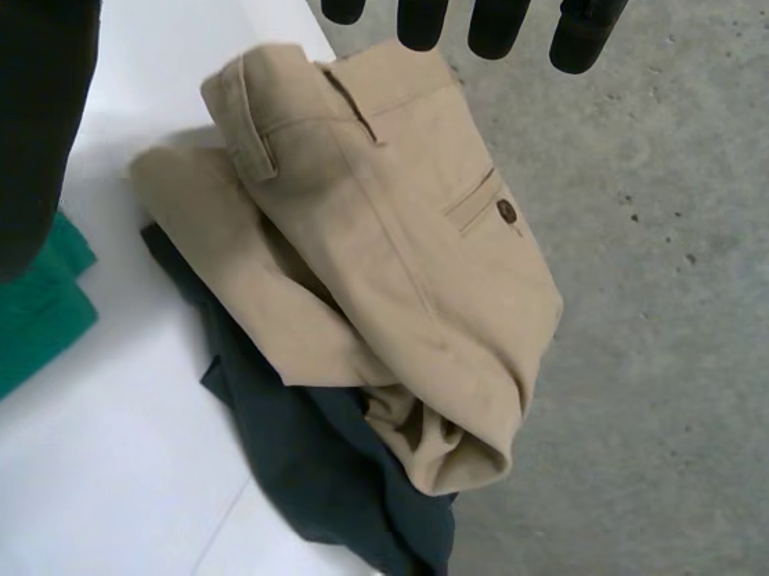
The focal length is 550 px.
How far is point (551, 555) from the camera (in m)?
0.80
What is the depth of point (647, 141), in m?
0.55
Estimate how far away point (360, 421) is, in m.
0.25
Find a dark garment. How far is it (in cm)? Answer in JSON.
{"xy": [336, 485], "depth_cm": 26.0}
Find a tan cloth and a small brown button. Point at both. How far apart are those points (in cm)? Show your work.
Tan cloth: at (358, 151), depth ≈ 25.4 cm
Small brown button: at (506, 209), depth ≈ 31.9 cm
Gap in the image plane ≈ 9.4 cm
Depth gap = 31.9 − 25.4 = 6.5 cm
Total distance = √(gap in the image plane² + depth gap²) = √(9.4² + 6.5²) = 11.4 cm
